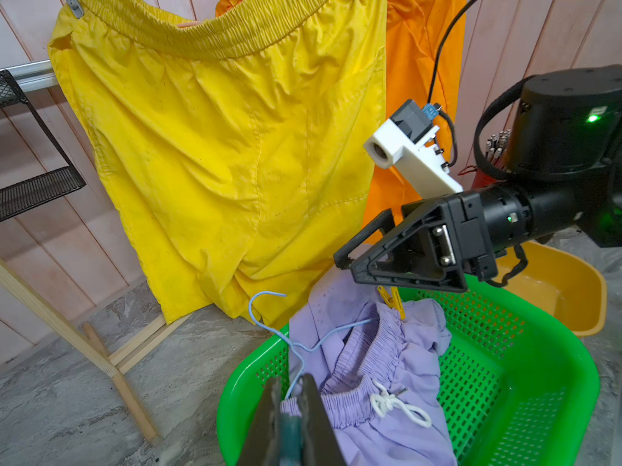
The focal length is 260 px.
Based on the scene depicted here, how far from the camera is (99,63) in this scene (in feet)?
1.04

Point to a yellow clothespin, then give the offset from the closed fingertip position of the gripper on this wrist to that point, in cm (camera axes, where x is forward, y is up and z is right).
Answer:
(392, 300), offset (26.0, -3.2, 11.4)

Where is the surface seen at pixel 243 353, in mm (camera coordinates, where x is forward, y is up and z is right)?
(414, -184, -111)

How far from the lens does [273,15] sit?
11.07 inches

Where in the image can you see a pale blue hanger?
[283, 336]

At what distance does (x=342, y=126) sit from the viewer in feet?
1.03

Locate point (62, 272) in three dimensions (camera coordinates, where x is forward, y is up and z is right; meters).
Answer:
(0.451, -0.069, -0.466)

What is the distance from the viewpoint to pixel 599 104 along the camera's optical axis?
176 millimetres

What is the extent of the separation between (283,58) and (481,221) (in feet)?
0.87

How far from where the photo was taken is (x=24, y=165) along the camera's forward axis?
1.197ft

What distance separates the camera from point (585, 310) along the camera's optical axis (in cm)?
39.8

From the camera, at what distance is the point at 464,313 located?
399 millimetres

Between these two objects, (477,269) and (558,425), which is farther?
(558,425)

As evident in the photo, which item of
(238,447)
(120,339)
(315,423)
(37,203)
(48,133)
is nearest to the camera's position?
(315,423)

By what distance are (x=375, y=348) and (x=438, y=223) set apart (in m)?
0.18

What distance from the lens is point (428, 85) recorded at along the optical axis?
429 millimetres

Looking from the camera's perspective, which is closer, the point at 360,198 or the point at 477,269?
the point at 477,269

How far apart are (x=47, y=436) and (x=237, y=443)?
325 millimetres

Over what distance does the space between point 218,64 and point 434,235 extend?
308 millimetres
